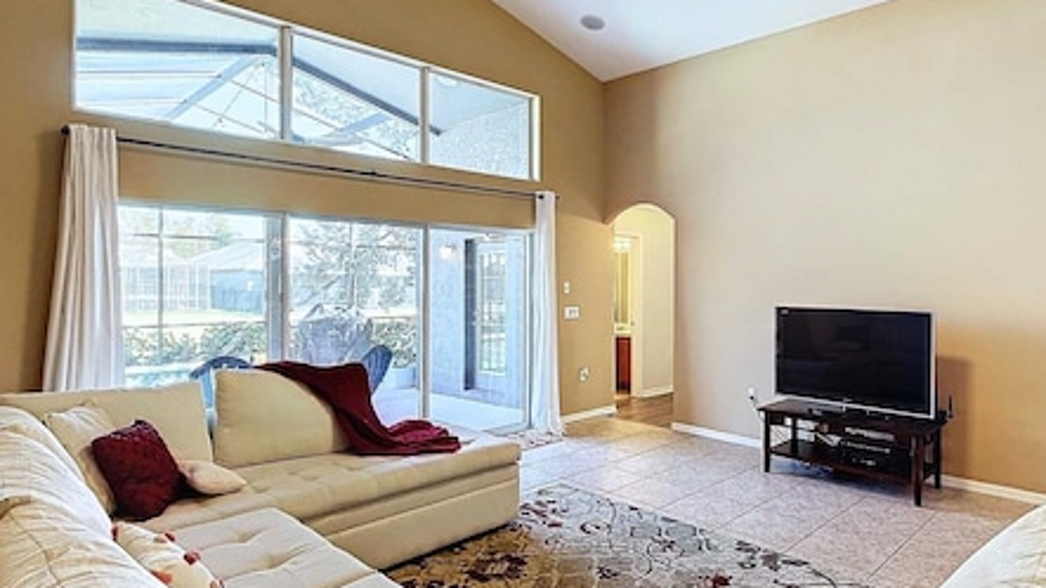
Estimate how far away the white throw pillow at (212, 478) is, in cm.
282.8
